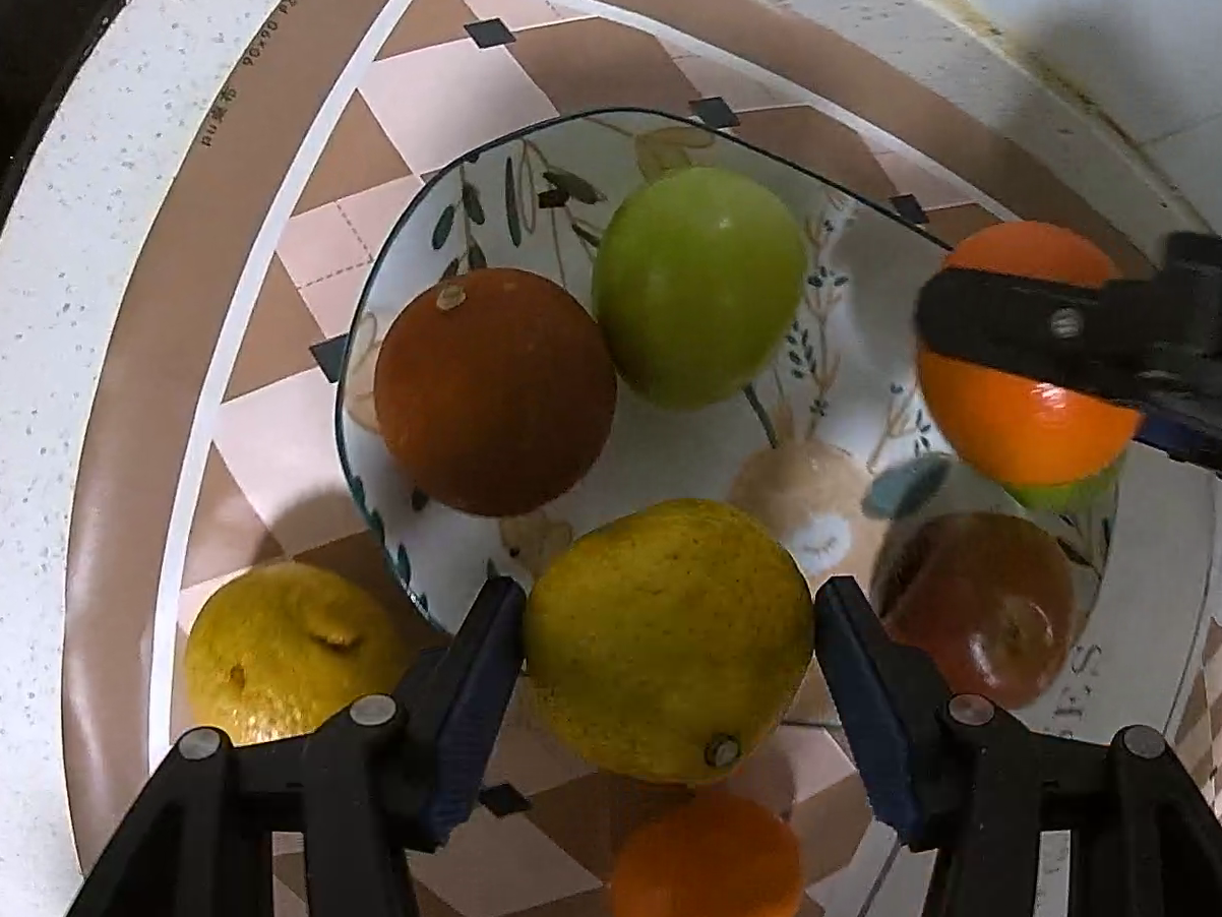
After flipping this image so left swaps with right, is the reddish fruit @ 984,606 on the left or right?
Left
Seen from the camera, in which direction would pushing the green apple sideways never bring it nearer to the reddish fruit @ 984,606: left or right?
Left
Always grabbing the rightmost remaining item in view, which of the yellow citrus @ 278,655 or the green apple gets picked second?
The yellow citrus
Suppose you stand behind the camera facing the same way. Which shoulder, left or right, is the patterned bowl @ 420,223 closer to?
Left
